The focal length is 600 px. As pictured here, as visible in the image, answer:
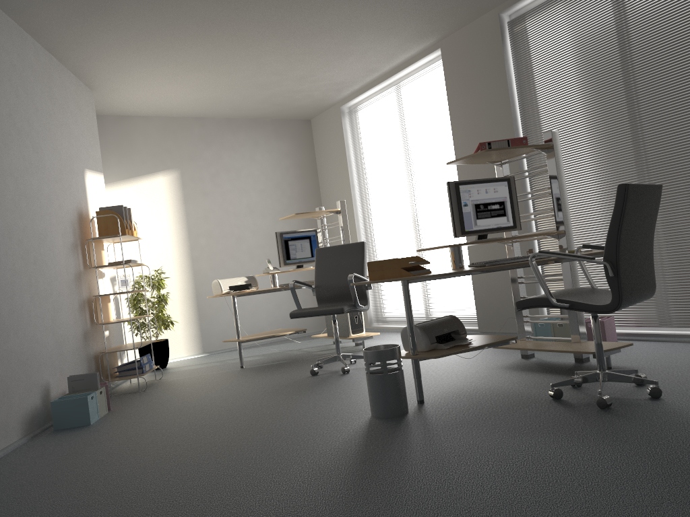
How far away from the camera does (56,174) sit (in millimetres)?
4935

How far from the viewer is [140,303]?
21.3 feet

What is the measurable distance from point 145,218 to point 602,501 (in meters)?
6.31

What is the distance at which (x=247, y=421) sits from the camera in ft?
11.7

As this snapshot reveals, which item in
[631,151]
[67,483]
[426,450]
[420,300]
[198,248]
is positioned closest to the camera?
[426,450]

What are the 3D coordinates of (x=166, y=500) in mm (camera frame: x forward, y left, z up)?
(2377, 712, -964)

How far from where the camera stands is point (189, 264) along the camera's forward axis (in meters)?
7.38

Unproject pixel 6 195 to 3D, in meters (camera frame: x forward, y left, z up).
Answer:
(4.00, 2.27, 0.42)

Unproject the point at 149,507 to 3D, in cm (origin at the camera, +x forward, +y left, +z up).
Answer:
(233, 76, -97)

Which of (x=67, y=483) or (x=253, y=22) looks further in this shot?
(x=253, y=22)

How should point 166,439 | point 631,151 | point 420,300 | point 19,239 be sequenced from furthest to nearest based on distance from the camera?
1. point 420,300
2. point 631,151
3. point 19,239
4. point 166,439

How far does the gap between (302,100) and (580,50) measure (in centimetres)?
363

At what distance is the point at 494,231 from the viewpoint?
4.03 m

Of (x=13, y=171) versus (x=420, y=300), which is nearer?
(x=13, y=171)

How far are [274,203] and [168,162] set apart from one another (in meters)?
1.47

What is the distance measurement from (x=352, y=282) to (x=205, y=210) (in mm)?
3425

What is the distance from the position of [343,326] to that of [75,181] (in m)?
2.87

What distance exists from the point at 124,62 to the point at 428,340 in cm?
399

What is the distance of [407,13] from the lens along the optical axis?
526 cm

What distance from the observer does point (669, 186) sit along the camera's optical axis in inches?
169

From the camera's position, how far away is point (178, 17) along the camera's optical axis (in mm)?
4763

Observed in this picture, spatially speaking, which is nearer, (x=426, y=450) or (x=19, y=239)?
(x=426, y=450)

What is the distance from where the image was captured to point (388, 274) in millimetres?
3546
